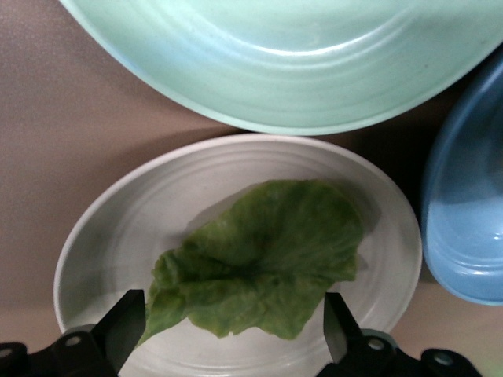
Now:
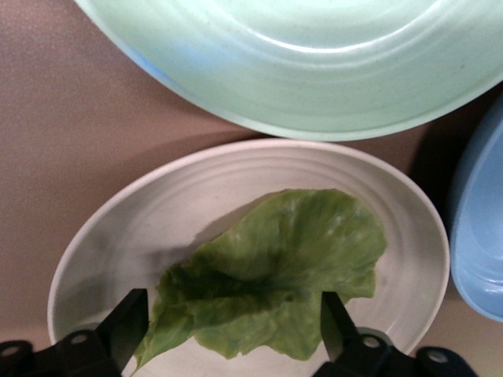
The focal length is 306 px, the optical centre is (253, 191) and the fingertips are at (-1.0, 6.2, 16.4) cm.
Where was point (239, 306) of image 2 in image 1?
[228, 288]
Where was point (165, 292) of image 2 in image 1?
[160, 276]
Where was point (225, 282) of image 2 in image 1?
[216, 266]
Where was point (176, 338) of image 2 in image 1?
[171, 317]
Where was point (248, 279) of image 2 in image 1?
[236, 263]
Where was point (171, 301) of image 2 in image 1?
[166, 284]
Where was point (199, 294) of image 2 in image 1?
[192, 277]
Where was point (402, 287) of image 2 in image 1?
[380, 271]
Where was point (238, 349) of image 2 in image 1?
[229, 329]
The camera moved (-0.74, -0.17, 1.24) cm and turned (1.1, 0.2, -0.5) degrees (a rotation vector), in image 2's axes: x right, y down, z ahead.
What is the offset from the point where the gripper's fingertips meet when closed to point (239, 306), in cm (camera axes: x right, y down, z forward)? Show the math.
Same point in image 1: (228, 288)
Lens distortion: small
With the camera's turn undone = (228, 288) rotated by (-1.1, -0.2, 0.5) degrees = (226, 294)
Shift in x = 226 - 239 = -13 px
Pixels from centre = 226 - 253 = -27 px
Depth = (focal length · move right - pixels from centre · move ahead) / shift = (306 · (-0.74) - (-27) · 1.24) / (-13) = (-226.44 - (-33.48)) / (-13) = -192.96 / (-13) = 14.8 cm
Right of the camera = (x - centre x) · depth / focal length = (239 - 253) · 14.8 / 306 = -0.7 cm
Down from the camera = (y - centre y) · depth / focal length = (306 - 191) · 14.8 / 306 = 5.6 cm
From the fingertips = (right, down, depth) - fingertips = (-0.7, 5.6, 14.8) - (-1.0, 6.2, 16.4) = (0.3, -0.6, -1.6) cm
Between the fingers? yes
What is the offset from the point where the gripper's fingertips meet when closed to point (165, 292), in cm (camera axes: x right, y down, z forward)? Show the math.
Same point in image 1: (160, 276)
Lens distortion: small, but the shift is too small to rely on once the turn is undone
Depth ≈ 14.9 cm
Right of the camera = (x - centre x) · depth / focal length = (165 - 253) · 14.9 / 306 = -4.3 cm
Down from the camera = (y - centre y) · depth / focal length = (292 - 191) · 14.9 / 306 = 4.9 cm
From the fingertips = (right, down, depth) - fingertips = (-4.3, 4.9, 14.9) - (-1.0, 6.2, 16.4) = (-3.3, -1.3, -1.5) cm
Between the fingers? maybe
